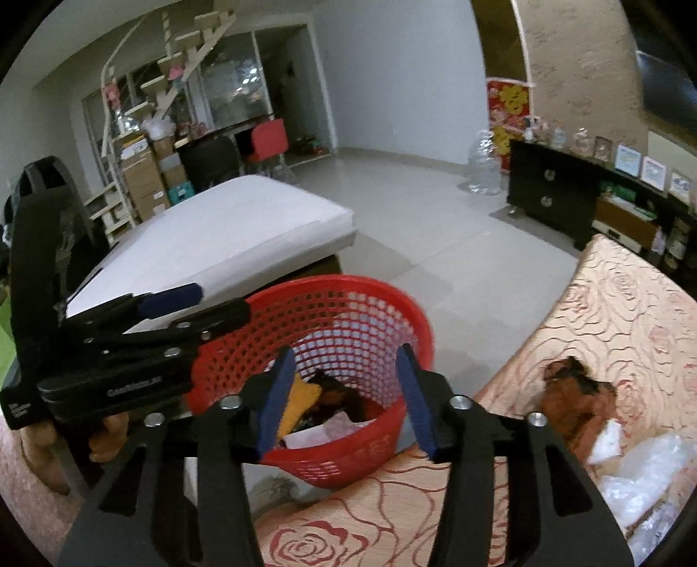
Q1. Quick one: depth of the spot at [319, 84]?
Options: 9 ft | 6 ft
A1. 9 ft

Q2. Camera-to-spot at [470, 103] range?
Options: 5 ft | 7 ft
A2. 5 ft

Q3. Report the depth value at the spot at [346, 94].
Options: 15 ft | 9 ft
A3. 9 ft

Q4. Which is the closer of the two, the spot at [330, 65] or the spot at [533, 218]?
Options: the spot at [533, 218] | the spot at [330, 65]
A4. the spot at [533, 218]

Q5. Can you tell if the spot at [382, 119] is more than 3.7 ft away from the camera?
Options: Yes | No
A5. Yes

